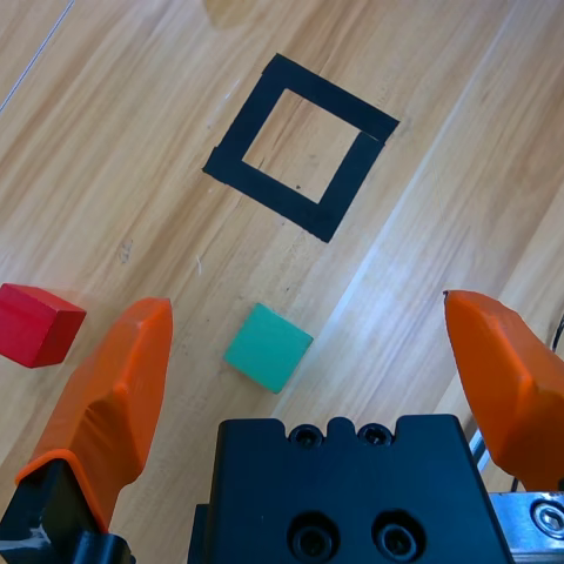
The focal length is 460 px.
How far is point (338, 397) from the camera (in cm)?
30.9
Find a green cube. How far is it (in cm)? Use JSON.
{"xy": [269, 346], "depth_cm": 27.4}
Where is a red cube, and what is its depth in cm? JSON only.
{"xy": [29, 326], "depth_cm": 27.9}
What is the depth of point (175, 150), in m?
0.329
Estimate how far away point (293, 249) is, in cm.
32.0
